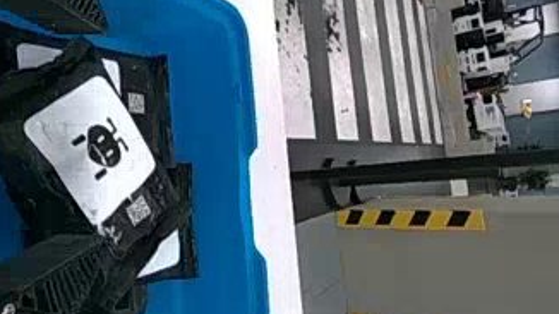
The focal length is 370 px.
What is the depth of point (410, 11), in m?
4.955
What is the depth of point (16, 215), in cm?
21.6
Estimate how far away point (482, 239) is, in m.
1.869
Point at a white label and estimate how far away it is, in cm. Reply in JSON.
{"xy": [81, 131], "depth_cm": 19.2}
